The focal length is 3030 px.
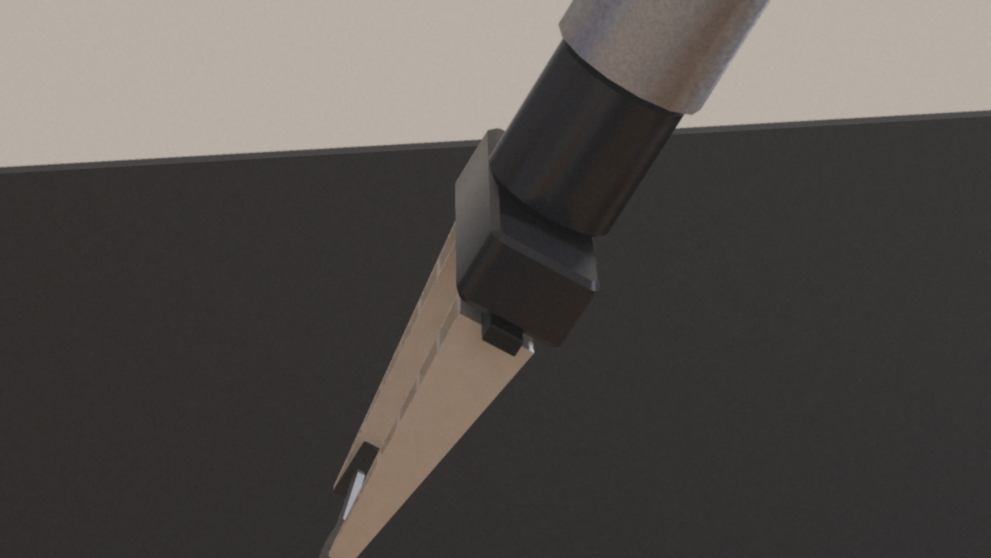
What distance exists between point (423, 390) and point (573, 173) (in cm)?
8.3

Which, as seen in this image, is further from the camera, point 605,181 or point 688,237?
point 688,237

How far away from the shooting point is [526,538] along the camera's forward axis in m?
1.46

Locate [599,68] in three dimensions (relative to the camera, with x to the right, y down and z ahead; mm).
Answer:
(32, -64, 918)

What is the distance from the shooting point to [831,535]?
1.51m

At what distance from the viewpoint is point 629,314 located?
1.46 m

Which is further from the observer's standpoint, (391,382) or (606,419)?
(606,419)

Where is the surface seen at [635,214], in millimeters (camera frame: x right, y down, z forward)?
(67, -31, 1449)

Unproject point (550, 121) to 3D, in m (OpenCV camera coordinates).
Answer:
(0.017, -0.048, 0.930)

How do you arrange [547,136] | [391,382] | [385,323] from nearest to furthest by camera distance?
[547,136] < [391,382] < [385,323]

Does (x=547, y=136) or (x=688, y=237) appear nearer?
(x=547, y=136)

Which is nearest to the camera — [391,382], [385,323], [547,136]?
[547,136]

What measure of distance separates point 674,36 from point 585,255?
0.07 metres

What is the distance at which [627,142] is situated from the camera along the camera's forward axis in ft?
3.04

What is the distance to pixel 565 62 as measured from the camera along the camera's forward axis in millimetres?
930

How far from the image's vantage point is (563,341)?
92.5cm

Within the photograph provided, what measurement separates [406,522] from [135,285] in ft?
0.58

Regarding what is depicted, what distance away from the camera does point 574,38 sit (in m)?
0.92

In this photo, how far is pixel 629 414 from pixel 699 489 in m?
0.05

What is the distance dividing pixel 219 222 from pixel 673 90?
512mm

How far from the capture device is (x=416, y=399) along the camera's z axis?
0.94 m

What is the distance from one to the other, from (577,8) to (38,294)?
0.52 meters

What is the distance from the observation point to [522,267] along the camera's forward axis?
0.91 metres
